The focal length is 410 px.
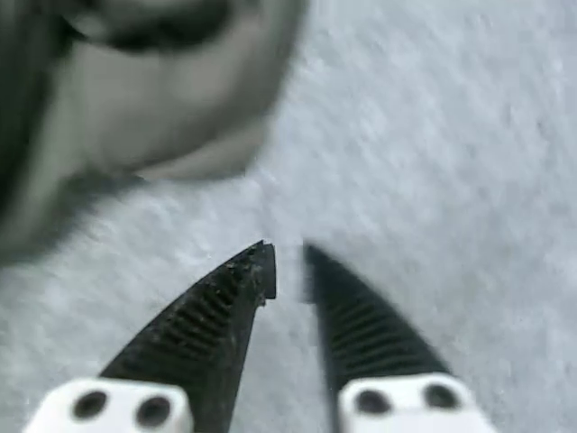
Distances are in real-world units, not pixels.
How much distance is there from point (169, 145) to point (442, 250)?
12.0 cm

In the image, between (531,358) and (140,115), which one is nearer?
(140,115)

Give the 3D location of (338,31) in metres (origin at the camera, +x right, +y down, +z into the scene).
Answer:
(0.020, -0.066, 0.150)

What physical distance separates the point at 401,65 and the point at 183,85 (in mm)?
82

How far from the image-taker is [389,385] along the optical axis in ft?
0.253

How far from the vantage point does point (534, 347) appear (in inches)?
7.63

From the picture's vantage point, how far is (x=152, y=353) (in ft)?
0.290

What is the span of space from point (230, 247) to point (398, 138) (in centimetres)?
8.0

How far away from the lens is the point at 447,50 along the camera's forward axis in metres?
0.156

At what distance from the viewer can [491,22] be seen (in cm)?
15.5

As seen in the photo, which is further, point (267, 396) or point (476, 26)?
point (267, 396)

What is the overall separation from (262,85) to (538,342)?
0.173 meters

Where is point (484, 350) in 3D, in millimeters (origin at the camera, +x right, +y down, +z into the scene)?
(94, 65, 191)

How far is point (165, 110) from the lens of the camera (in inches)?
5.93

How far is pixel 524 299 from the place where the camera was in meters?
0.186

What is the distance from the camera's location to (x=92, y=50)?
143 mm

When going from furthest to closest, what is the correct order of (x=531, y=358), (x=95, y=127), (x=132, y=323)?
1. (x=531, y=358)
2. (x=132, y=323)
3. (x=95, y=127)

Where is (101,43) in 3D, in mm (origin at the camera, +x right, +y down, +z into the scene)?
(-64, -58, 143)

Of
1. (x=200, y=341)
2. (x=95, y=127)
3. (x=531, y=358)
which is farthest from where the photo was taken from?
(x=531, y=358)

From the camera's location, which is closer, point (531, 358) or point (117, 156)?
point (117, 156)

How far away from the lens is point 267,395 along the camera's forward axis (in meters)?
0.185

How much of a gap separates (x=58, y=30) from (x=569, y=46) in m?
0.192

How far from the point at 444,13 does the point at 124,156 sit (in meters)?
0.130
